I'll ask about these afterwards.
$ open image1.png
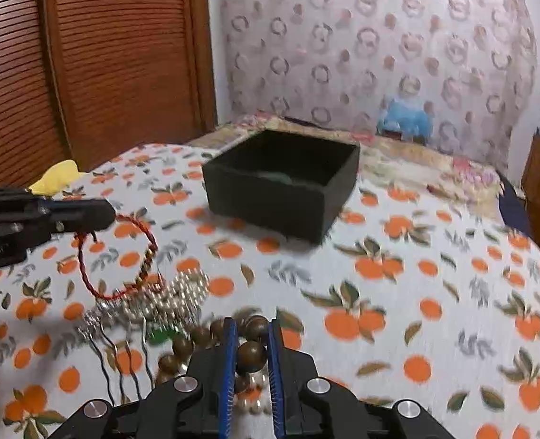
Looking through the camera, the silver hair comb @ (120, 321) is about 0.19 metres away.
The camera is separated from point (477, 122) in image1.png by 1.55 metres.
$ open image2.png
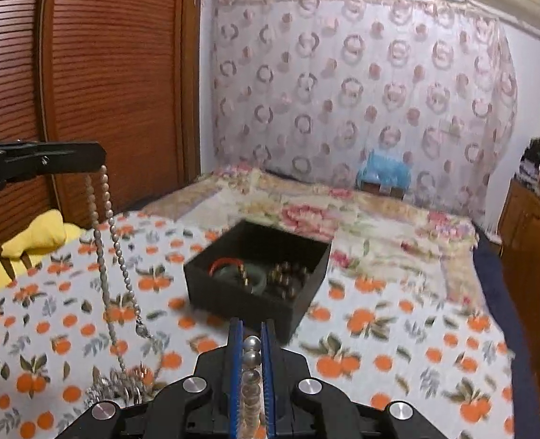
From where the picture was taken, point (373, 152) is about 2.00 metres away.
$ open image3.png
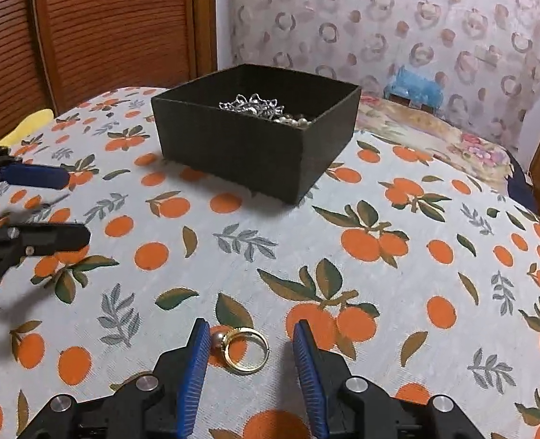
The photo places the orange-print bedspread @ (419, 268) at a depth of 0.16 metres.
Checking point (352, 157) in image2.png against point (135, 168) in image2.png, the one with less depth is point (135, 168) in image2.png.
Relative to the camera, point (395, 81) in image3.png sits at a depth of 1.68 metres.
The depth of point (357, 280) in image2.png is 0.38 metres.
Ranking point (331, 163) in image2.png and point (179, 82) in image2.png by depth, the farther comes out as point (331, 163) in image2.png.
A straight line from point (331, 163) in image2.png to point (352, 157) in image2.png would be 0.16 metres long.
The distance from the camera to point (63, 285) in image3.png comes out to 0.14 metres.
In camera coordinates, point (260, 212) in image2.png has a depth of 1.23 metres.
